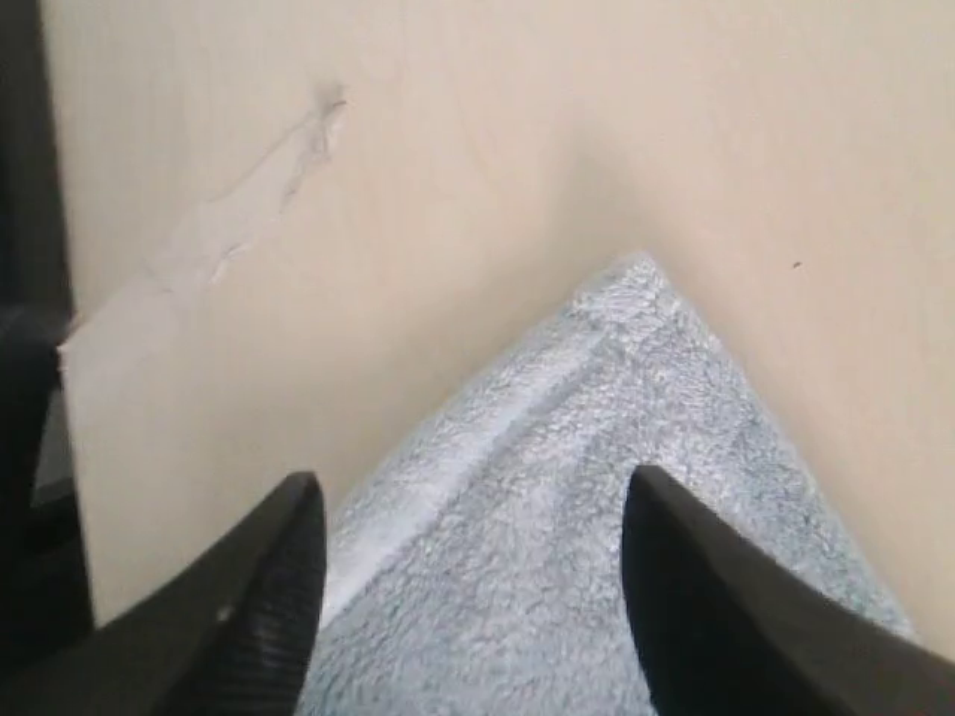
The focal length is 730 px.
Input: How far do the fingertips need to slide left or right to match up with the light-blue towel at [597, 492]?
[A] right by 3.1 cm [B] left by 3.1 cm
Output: A
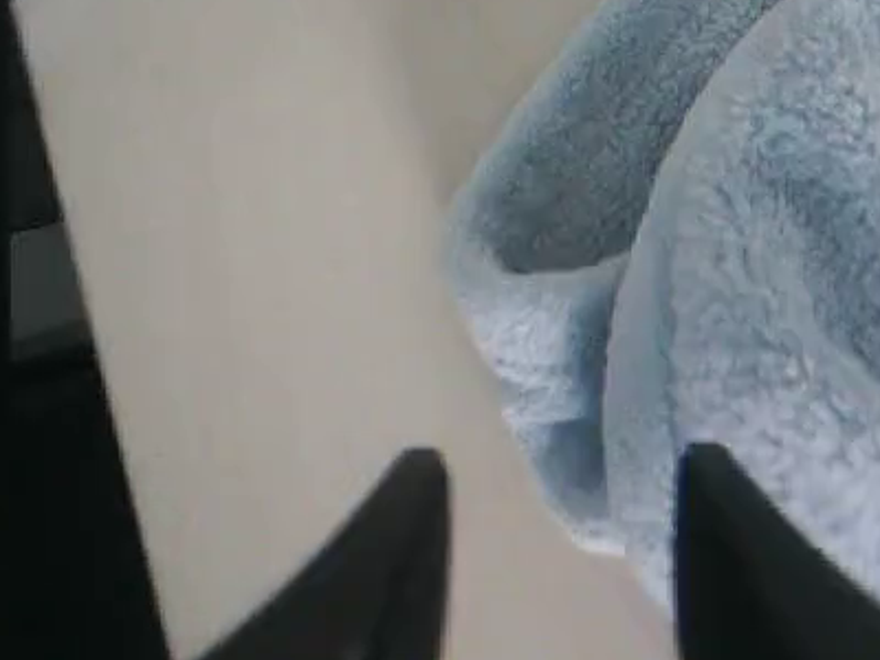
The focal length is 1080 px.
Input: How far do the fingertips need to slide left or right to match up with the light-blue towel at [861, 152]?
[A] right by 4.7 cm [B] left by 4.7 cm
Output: A
